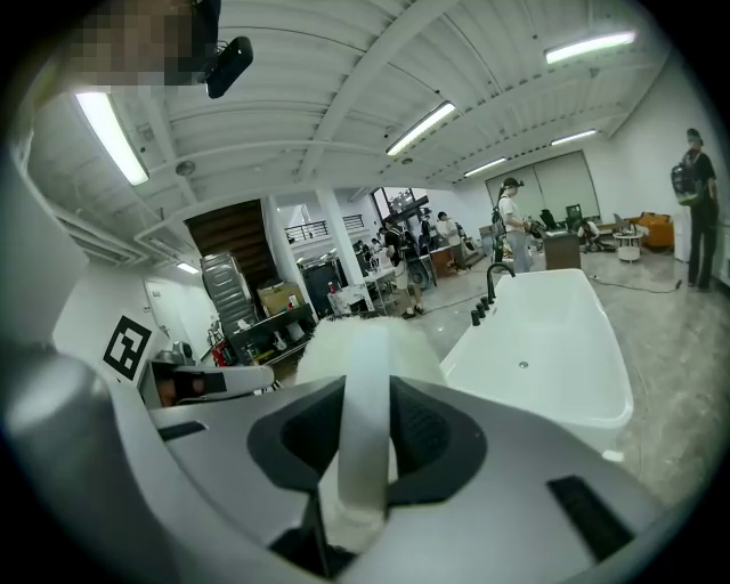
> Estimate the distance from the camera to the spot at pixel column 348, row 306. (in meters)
Roughly 2.37 m from the viewpoint.
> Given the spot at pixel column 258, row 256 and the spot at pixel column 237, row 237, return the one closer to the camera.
That would be the spot at pixel column 237, row 237.
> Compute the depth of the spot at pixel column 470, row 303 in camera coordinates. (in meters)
2.39 m from the camera.
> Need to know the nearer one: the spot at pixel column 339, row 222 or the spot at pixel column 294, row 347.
The closer one is the spot at pixel column 294, row 347.
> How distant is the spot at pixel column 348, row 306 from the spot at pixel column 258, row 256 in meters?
approx 2.36 m
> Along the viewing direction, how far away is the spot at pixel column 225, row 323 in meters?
2.02 m or so.
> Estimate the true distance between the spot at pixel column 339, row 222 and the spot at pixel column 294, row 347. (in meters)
Close to 2.10 m.
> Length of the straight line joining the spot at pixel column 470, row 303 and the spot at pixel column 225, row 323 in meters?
Straight line: 3.60 m.
